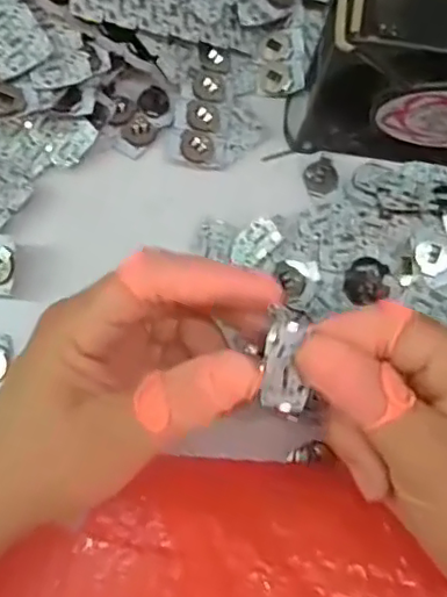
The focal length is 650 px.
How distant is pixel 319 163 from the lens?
35.0 centimetres

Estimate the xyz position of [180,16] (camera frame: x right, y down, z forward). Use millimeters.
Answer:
(-23, -150, 328)

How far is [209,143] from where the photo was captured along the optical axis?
1.126 ft

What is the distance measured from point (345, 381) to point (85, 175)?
0.606ft

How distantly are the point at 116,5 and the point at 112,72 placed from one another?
0.038 m

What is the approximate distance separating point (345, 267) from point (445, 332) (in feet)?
0.320

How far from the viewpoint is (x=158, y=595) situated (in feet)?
0.926

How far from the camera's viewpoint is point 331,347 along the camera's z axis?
24.1cm

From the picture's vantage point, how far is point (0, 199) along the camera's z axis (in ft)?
1.092

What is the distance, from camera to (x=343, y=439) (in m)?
0.253

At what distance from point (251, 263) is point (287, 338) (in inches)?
3.88

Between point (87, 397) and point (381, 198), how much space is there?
0.606 feet

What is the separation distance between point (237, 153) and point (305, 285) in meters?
0.081

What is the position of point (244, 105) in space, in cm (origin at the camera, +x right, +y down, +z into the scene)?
(1.1, -10.8, 35.2)

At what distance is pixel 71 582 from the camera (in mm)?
285

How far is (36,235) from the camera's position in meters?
0.332

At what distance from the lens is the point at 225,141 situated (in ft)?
1.142

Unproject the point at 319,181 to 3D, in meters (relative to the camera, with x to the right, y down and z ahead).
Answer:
(0.051, -0.064, 0.349)
